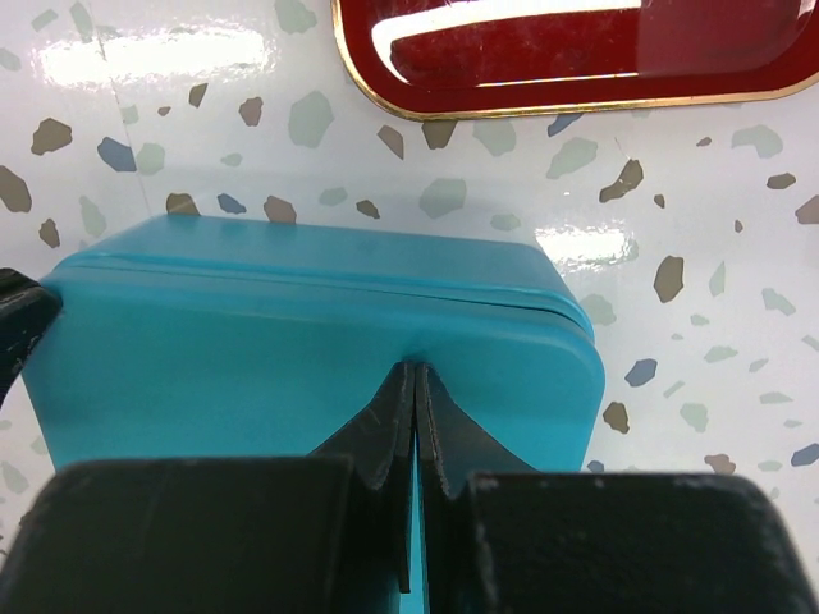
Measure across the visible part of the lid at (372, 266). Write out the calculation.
True size ≈ 15.7 cm
Edges: (120, 234), (568, 292)
Size in the image = √((568 − 120)² + (292 − 234)²) = 452 px
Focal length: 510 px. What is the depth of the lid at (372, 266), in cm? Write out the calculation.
Distance = focal length × true size ÷ size in the image = 510 × 15.7 ÷ 452 = 17.7 cm
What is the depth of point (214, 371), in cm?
15.1
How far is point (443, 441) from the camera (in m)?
0.087
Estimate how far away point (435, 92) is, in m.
0.180
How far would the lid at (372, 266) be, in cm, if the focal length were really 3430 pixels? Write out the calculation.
Distance = focal length × true size ÷ size in the image = 3430 × 15.7 ÷ 452 = 119.1 cm
